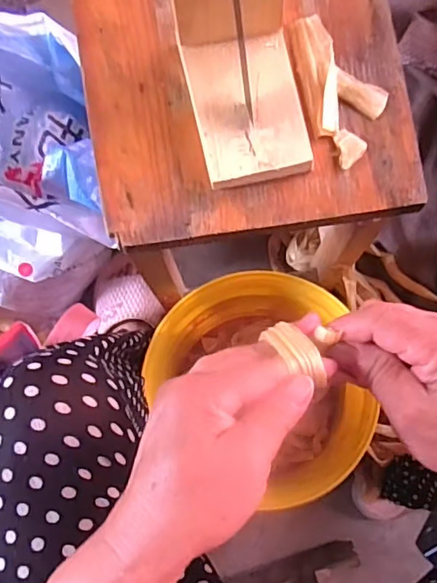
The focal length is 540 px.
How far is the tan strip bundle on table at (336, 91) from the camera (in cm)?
40.0
